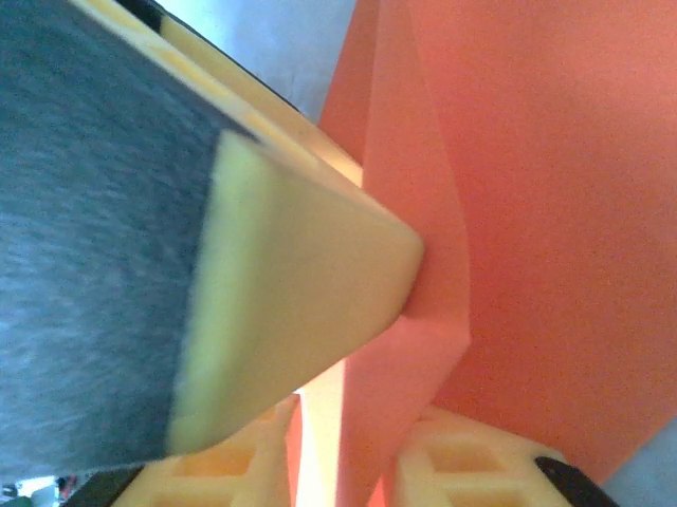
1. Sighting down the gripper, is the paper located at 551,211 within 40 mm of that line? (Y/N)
N
